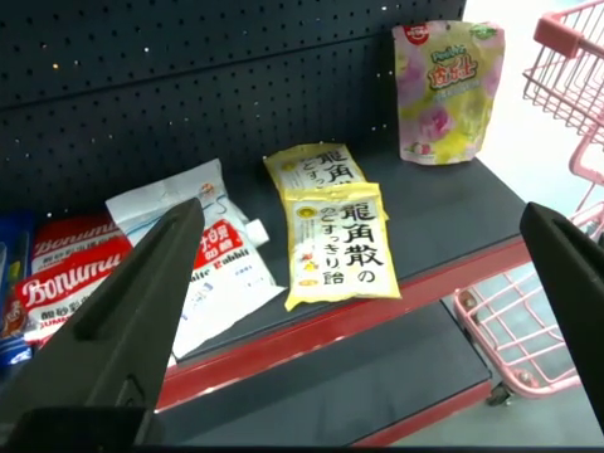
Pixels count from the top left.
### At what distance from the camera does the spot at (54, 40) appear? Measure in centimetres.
about 46.7 cm

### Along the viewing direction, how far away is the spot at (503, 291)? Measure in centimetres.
about 103.8 cm

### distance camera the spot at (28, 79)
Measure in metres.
about 0.483 m

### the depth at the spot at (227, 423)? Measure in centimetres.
about 76.5 cm

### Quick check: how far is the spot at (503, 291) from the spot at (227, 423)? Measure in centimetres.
about 74.5 cm

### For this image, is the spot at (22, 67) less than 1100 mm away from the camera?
yes

